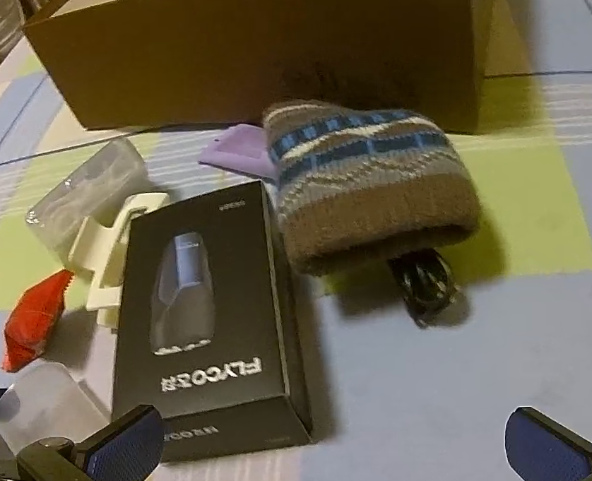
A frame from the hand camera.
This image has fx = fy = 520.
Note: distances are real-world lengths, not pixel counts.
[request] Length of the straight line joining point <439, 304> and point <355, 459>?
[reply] The straight-line distance between point <439, 304> and point <355, 459> is 3.1 inches.
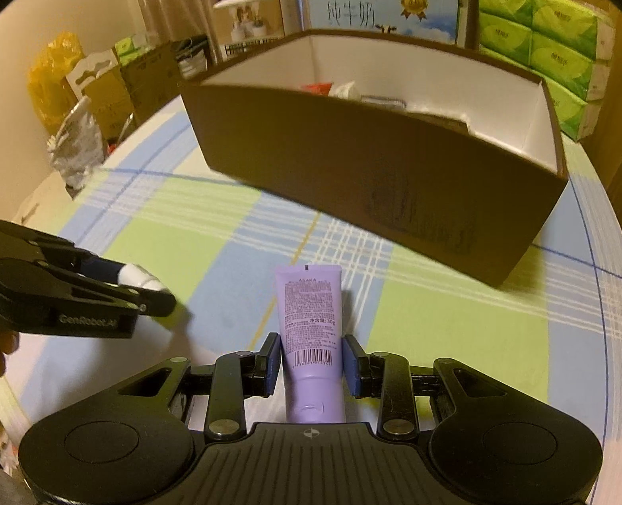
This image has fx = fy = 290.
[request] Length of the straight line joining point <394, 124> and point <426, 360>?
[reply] The straight-line distance between point <394, 124> and point <426, 360> is 6.1 inches.
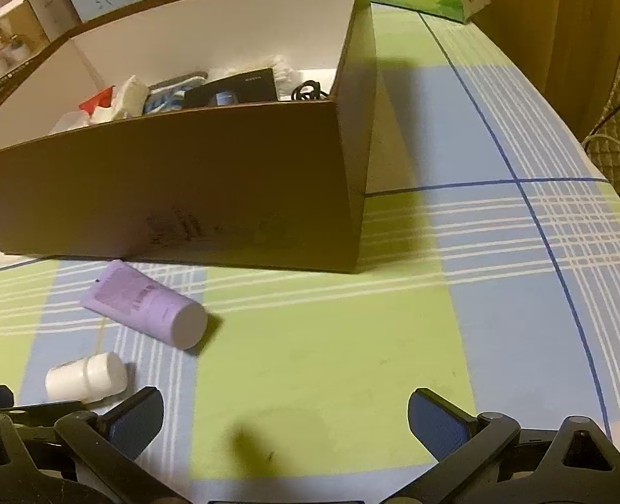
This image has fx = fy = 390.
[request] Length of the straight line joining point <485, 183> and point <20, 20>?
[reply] The straight-line distance between point <485, 183> and point <20, 20> is 23.3 inches.
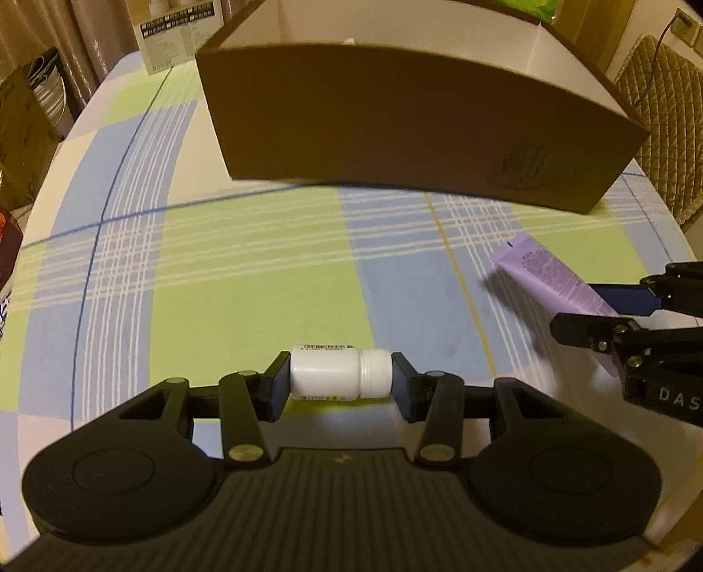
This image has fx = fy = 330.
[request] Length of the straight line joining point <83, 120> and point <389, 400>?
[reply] The straight-line distance between point <83, 120> and point <389, 400> is 20.3 inches.
